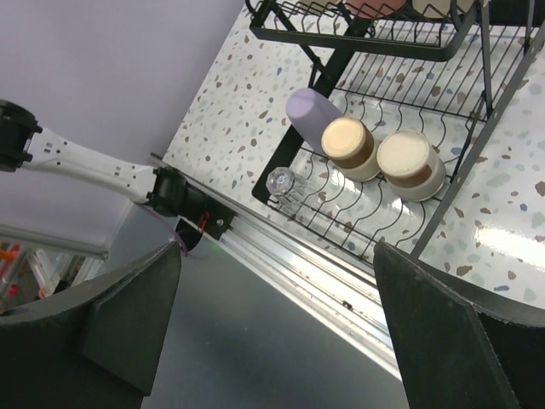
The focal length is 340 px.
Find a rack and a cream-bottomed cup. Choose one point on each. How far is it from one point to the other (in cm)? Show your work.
Rack: at (453, 98), depth ≈ 51.0 cm
Cream-bottomed cup: at (349, 144), depth ≈ 45.9 cm
Difference in the image plane ≈ 19.0 cm
Depth difference = 51.0 - 45.9 = 5.1 cm
Total distance = √(difference in the image plane² + depth difference²) = √(19.0² + 5.1²) = 19.7 cm
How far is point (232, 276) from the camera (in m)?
0.641
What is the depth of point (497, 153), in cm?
45.5
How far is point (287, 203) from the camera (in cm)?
55.6
